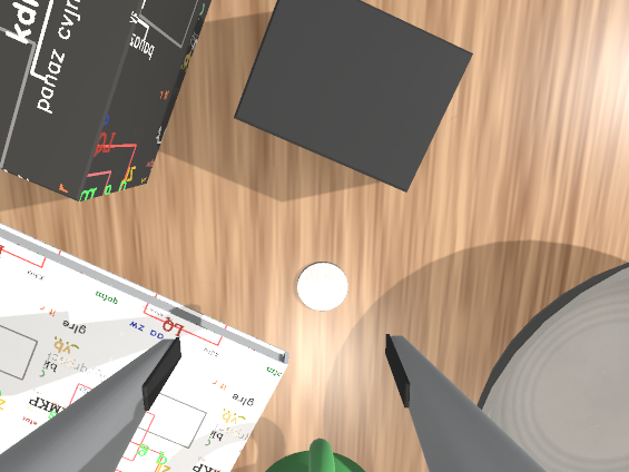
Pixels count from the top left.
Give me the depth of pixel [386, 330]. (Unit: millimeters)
It's 200 mm away.
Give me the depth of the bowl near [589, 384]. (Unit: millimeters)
It's 206 mm away.
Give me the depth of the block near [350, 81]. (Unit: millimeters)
It's 133 mm away.
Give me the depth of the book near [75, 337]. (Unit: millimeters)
It's 184 mm away.
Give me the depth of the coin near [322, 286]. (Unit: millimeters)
It's 192 mm away.
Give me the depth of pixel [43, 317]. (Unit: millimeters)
It's 181 mm away.
